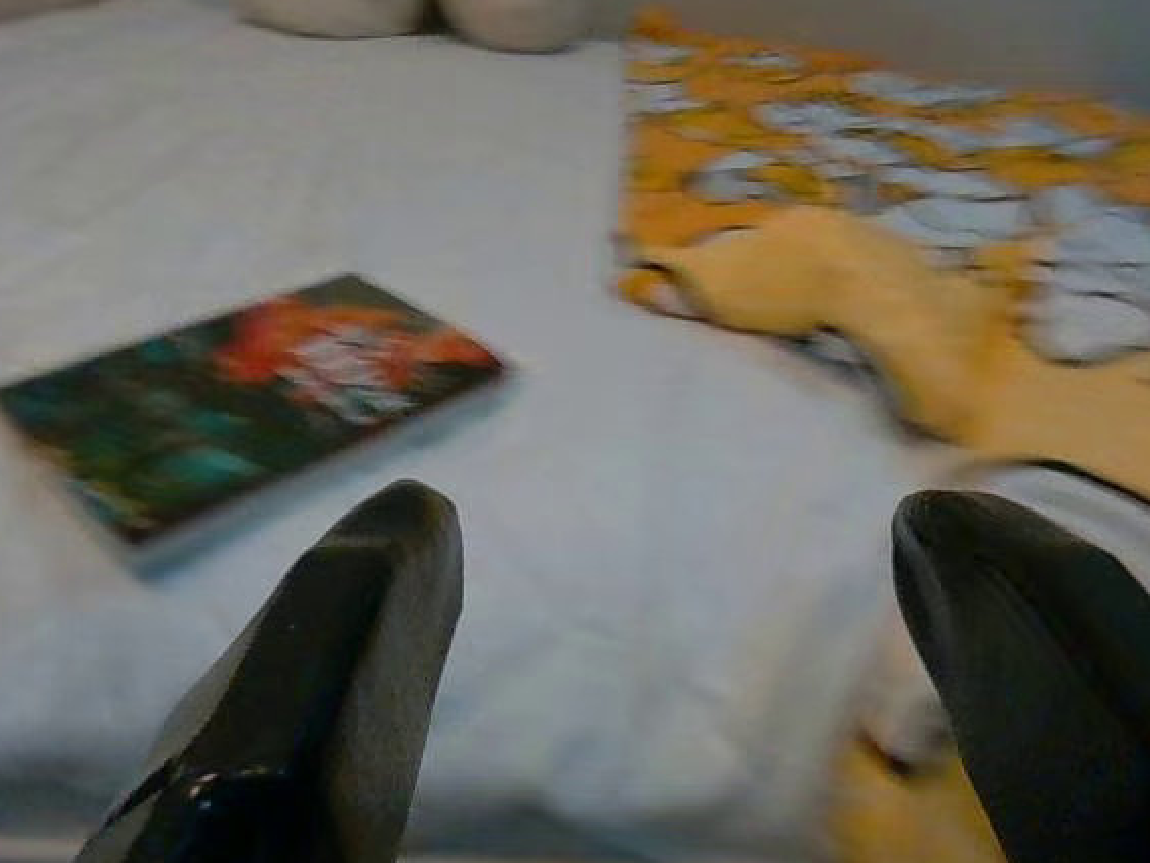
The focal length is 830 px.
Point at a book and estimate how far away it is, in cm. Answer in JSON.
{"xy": [243, 400], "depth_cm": 38.5}
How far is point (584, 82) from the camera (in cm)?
99.2
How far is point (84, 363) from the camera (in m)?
0.394
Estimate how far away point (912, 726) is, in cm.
30.6
